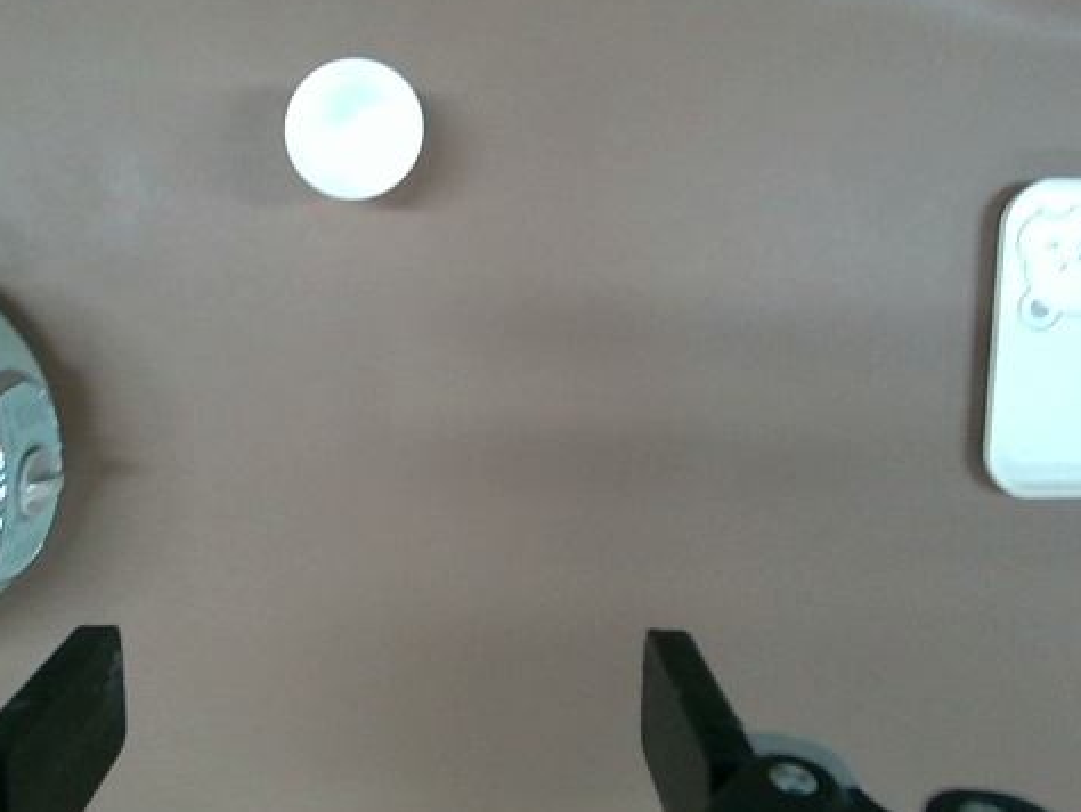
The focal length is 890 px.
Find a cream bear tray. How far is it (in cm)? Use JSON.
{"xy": [1070, 382], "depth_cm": 61.8}
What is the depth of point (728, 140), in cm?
59.3
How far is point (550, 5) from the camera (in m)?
0.577
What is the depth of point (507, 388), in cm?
59.8
